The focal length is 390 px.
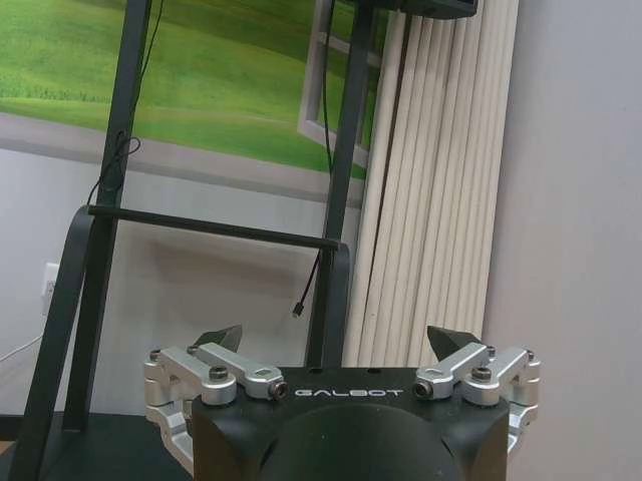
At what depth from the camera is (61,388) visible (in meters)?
0.959

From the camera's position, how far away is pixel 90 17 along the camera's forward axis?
0.953 meters

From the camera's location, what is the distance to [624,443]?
704 mm

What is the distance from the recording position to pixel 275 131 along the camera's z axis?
1068 mm

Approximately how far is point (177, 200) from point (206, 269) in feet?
0.632

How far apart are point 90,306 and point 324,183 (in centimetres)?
65.1

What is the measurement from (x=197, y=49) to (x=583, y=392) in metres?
1.195

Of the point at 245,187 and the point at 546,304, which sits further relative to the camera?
the point at 245,187

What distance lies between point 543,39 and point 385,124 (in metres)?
0.475

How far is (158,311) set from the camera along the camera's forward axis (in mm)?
1014

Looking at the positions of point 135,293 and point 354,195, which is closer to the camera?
point 135,293

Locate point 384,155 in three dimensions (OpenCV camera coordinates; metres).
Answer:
(0.178, -0.226, 1.011)

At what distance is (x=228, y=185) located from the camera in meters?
1.044

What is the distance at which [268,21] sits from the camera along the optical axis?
1.053 meters

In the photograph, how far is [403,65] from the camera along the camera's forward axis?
1.035 m

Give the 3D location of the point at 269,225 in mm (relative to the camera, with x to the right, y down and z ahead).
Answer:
(-126, -47, 1072)

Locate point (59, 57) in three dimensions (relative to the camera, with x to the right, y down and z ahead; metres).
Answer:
(-0.617, -0.449, 0.940)

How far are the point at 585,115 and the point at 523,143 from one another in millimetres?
178

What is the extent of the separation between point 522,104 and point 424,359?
739 mm

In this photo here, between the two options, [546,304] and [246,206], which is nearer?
[546,304]

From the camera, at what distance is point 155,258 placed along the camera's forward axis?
100.8 cm
